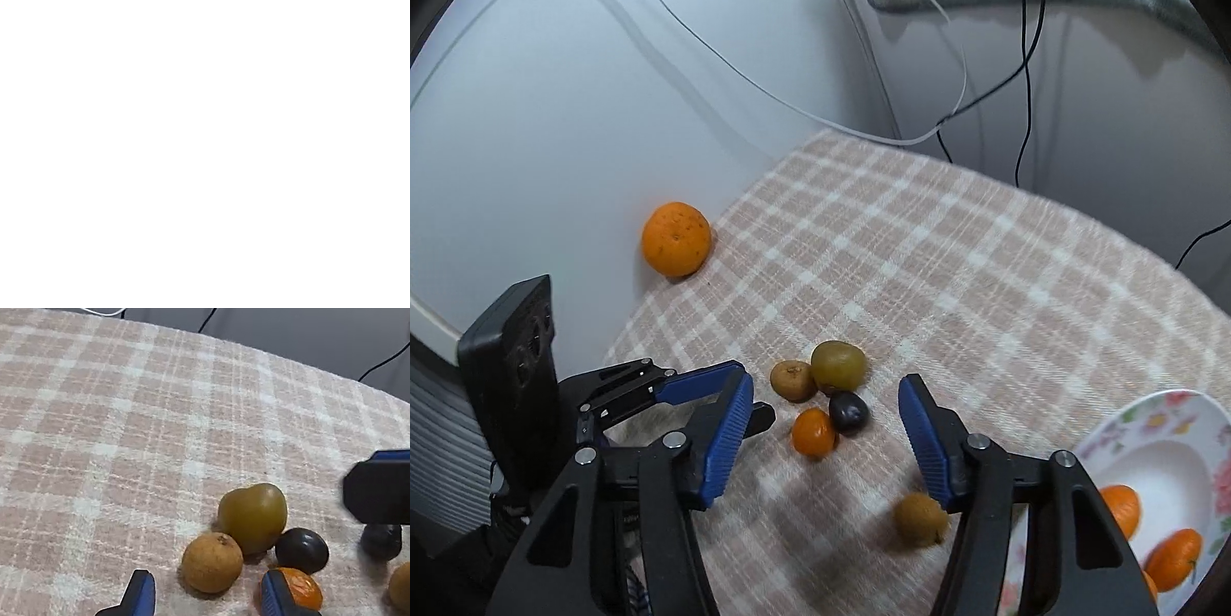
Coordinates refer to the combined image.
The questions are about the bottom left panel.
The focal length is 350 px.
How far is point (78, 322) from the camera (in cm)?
24.9
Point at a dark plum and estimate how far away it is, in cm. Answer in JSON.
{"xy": [303, 550], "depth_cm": 14.9}
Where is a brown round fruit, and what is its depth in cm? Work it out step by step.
Pixel: (213, 564)
Opposite edges: (200, 592), (223, 533)
Apparent span = sqrt((223 - 200)^2 + (592 - 533)^2) = 63 px
Physical span: about 2.6 cm
Depth = focal length * physical span / apparent span = 350 * 2.6 / 63 = 14.4 cm
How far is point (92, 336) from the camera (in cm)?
24.1
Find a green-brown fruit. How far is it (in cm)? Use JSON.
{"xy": [252, 516], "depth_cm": 14.9}
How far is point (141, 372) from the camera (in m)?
0.227
